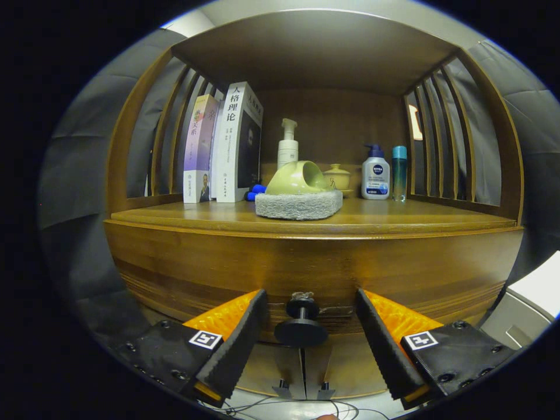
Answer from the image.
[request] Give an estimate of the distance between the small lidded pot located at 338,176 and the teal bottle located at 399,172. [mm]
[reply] 144mm
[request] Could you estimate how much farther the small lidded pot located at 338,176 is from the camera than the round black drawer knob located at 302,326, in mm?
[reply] 264mm
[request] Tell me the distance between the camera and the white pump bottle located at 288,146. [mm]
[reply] 370mm
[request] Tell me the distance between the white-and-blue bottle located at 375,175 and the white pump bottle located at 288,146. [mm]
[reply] 193mm
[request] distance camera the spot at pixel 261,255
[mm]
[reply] 141mm
